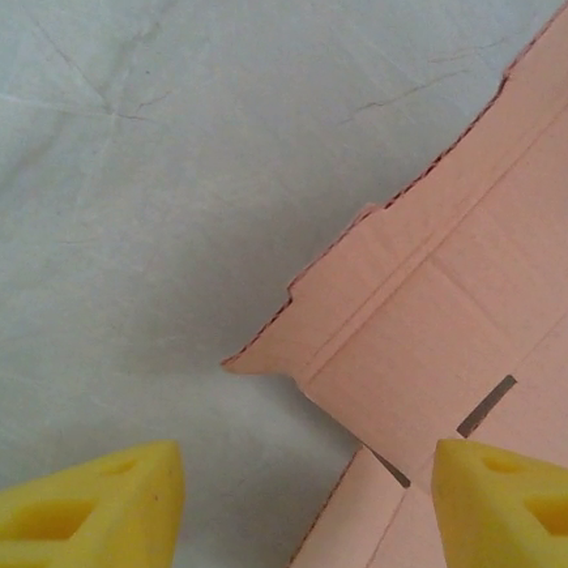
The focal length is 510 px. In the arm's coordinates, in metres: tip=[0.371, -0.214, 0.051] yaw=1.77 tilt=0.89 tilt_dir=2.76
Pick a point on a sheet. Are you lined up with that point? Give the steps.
Sheet: pixel (520, 311)
Going straight down, the gripper lands at: (230, 454)
Error right in the picture ≈ 0.059 m
Error up in the picture ≈ 0.033 m
Picture right, in the arm's axes = (cos(yaw), sin(yaw)) = (cos(1.77), sin(1.77)) = (-0.198, 0.980)
Picture up, in the arm's axes = (-sin(yaw), cos(yaw)) = (-0.980, -0.198)
Move = error right × picture right + error up × picture up = 0.059 × (-0.198, 0.980) + 0.033 × (-0.980, -0.198) = (-0.044, 0.051) m
New position = tip + move = (0.371, -0.214) + (-0.044, 0.051) = (0.327, -0.163) m
Length of the move = √((-0.044)² + 0.051²) = 0.067 m
Lined up (within 0.02 m)? 0.067 ≥ 0.02, so no
